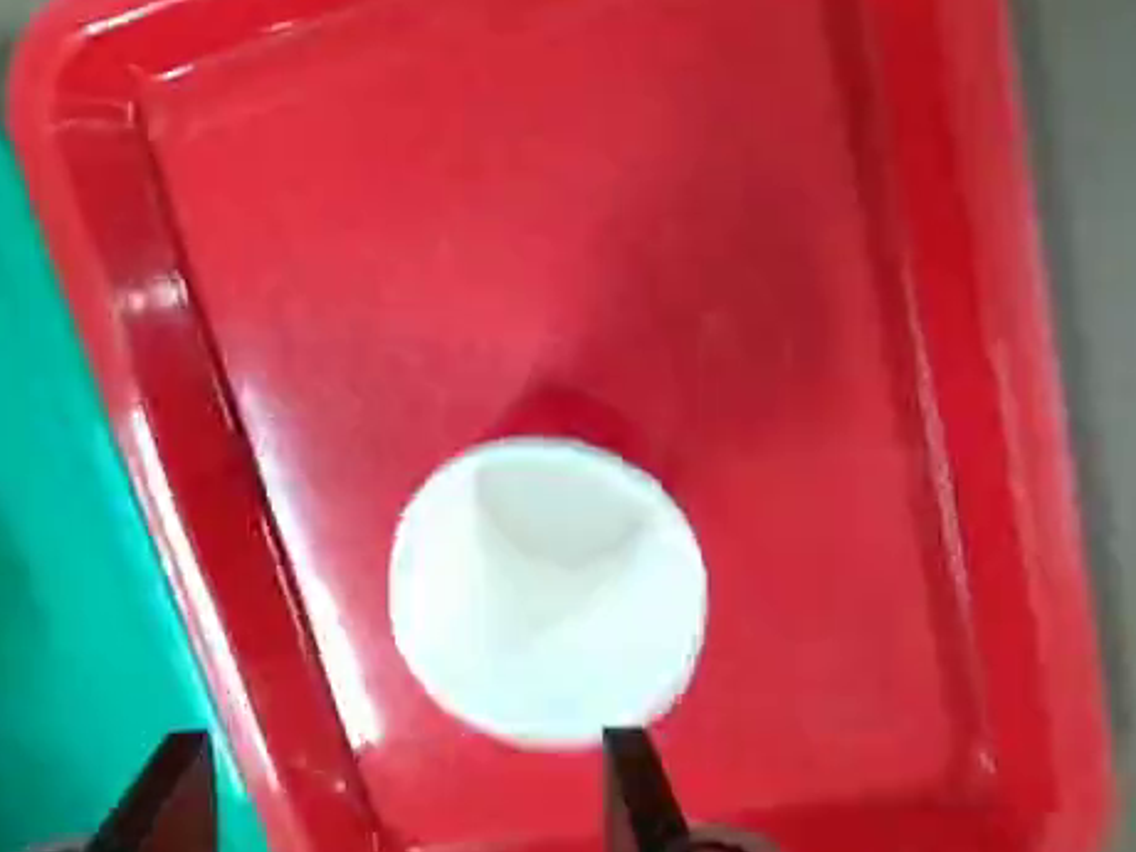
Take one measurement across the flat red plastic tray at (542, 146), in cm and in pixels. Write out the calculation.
Physical span ≈ 26.9 cm
Edge pixels: (122, 454), (1048, 322)
Span in pixels = √((1048 - 122)² + (454 - 322)²) = 935 px
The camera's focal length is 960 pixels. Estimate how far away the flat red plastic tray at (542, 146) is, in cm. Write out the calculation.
Depth = focal length · physical span / span in pixels = 960 · 26.9 / 935 = 27.6 cm
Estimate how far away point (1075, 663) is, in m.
0.270
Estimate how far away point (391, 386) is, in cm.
31.6
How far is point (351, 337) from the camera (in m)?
0.314
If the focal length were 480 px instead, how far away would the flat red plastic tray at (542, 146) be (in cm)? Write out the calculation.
Depth = focal length · physical span / span in pixels = 480 · 26.9 / 935 = 13.8 cm
